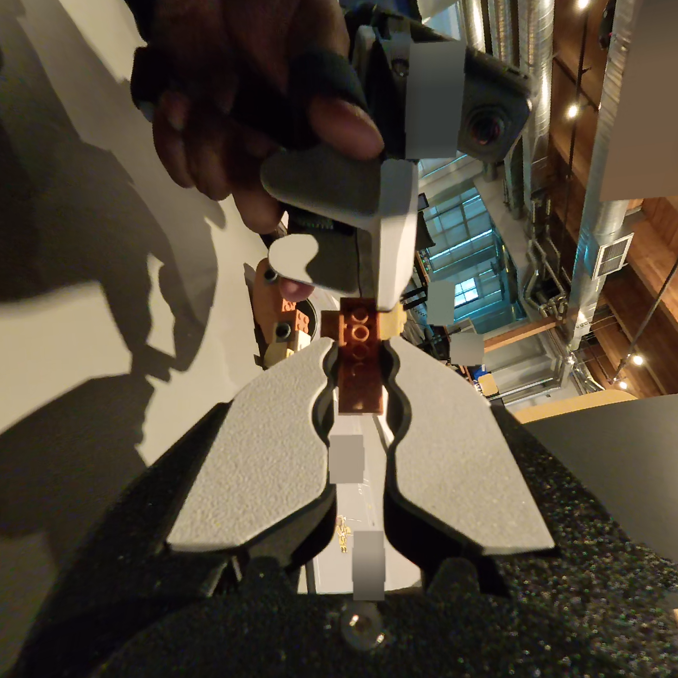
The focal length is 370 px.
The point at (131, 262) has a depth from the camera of 20 centimetres.
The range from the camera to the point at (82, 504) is 13 centimetres.
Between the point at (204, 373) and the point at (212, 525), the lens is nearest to the point at (212, 525).
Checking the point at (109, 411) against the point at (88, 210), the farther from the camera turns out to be the point at (88, 210).
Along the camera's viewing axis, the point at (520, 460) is 8 centimetres out.
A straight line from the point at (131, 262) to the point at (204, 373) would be 7 centimetres long.
